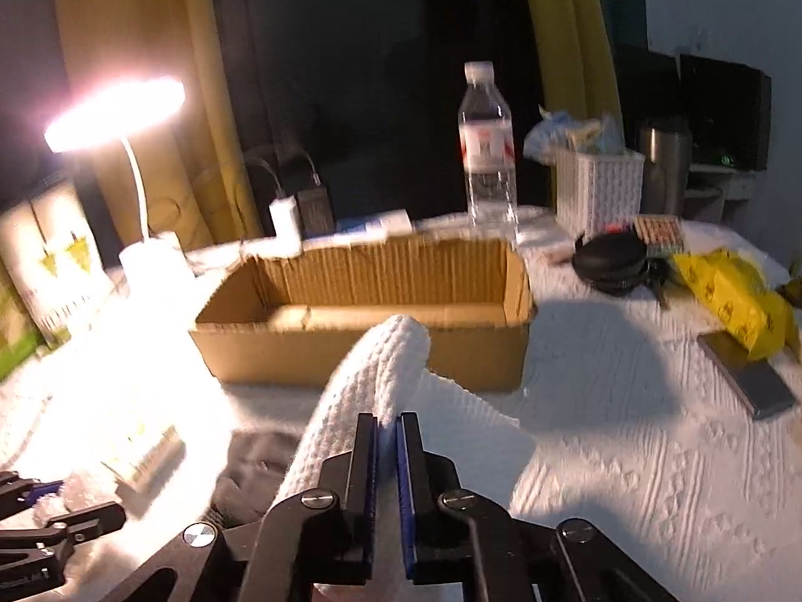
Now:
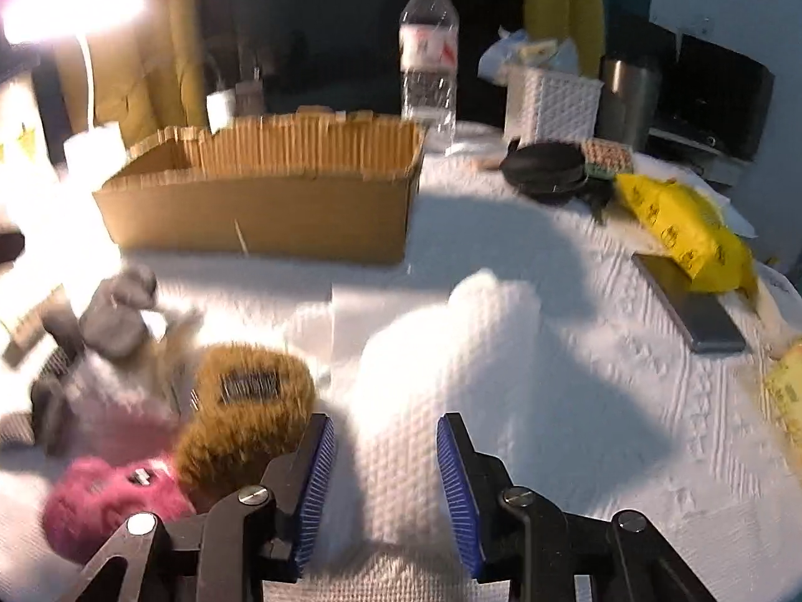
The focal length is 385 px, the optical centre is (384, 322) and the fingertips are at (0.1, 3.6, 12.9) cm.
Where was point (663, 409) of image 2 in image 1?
[738, 478]
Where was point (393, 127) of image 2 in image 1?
[481, 244]
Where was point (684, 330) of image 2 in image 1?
[746, 401]
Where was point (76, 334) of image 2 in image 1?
[239, 504]
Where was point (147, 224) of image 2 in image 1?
[257, 364]
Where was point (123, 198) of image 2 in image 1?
[226, 339]
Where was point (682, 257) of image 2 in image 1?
[738, 331]
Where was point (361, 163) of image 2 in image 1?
[453, 280]
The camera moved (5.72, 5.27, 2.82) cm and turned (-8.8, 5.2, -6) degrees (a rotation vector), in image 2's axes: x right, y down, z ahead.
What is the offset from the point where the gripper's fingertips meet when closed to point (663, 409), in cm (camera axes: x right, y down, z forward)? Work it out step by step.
Same point in image 1: (738, 478)
Lens distortion: too large to triangulate
Estimated depth: about 15.9 cm
Right of the camera: about 14.7 cm
Down from the camera: about 4.6 cm
Offset = (right, down, depth) - fingertips = (14.7, 4.6, 15.9) - (0.1, 3.6, 12.9) = (14.6, 1.0, 3.0) cm
If I closed now, would that point be between the fingertips? no
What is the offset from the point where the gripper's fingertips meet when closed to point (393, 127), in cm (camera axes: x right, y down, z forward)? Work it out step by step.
Same point in image 1: (481, 244)
Lens distortion: large, but it mostly cancels out here
Corrected for the turn = (481, 244) rotated by (8.8, -5.2, 6) degrees = (459, 191)
Parallax in x = 459 - 393 = 66 px
Pixels from centre = 459 - 384 = 75 px
Depth = (focal length * move right - pixels from centre * move ahead) / parallax = (385 * 5.72 - 75 * 2.82) / 66 = (2202.2 - 211.5) / 66 = 1990.7 / 66 = 30.2 cm
Right of the camera: about 0.8 cm
Down from the camera: about -16.8 cm
Offset = (right, down, depth) - fingertips = (0.8, -16.8, 30.2) - (0.1, 3.6, 12.9) = (0.7, -20.4, 17.3) cm
If I closed now, would that point be between the fingertips? no
